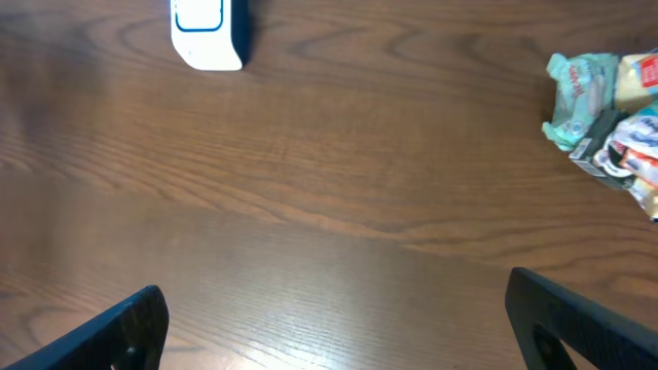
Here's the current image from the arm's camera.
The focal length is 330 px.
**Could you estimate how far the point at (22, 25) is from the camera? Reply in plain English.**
Along the camera's viewing axis, the point at (22, 25) is 0.60 metres out.

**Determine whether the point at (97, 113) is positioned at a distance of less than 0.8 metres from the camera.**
Yes

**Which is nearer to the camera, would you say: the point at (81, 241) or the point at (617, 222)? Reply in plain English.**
Of the point at (81, 241) and the point at (617, 222), the camera is closer to the point at (617, 222).

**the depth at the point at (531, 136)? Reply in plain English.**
The point at (531, 136) has a depth from the camera of 0.40 metres.

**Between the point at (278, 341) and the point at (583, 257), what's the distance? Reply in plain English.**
The vector from the point at (278, 341) to the point at (583, 257) has a length of 0.37 metres.

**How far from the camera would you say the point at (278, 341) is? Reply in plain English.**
The camera's distance to the point at (278, 341) comes out to 0.42 metres.

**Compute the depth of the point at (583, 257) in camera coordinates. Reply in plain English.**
The camera is separated from the point at (583, 257) by 0.36 metres.

